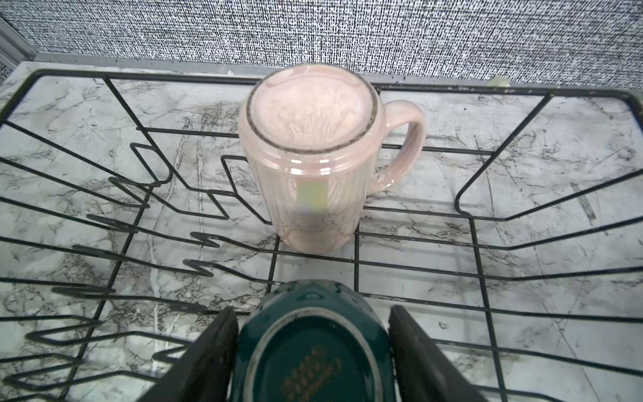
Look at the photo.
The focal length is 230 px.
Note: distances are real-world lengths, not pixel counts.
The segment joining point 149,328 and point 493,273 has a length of 32.4 centimetres.
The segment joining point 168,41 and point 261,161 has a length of 36.6 centimetres.
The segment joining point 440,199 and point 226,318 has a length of 23.5 centimetres.
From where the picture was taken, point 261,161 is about 11.8 centimetres away.
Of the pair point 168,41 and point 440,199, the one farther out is point 168,41.
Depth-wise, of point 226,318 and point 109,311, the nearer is point 226,318.
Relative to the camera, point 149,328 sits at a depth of 20.7 centimetres.
